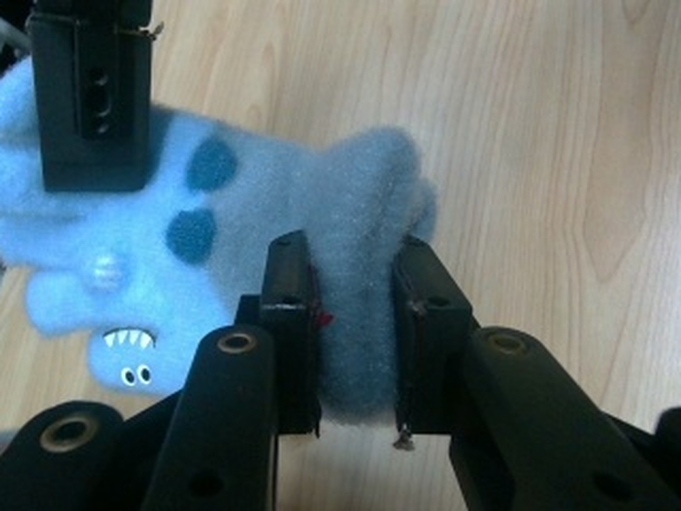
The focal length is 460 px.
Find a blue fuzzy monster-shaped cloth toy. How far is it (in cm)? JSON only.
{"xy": [147, 256], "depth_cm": 10.5}
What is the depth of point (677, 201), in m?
0.195
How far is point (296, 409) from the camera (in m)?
0.076
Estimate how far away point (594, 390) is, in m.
0.192
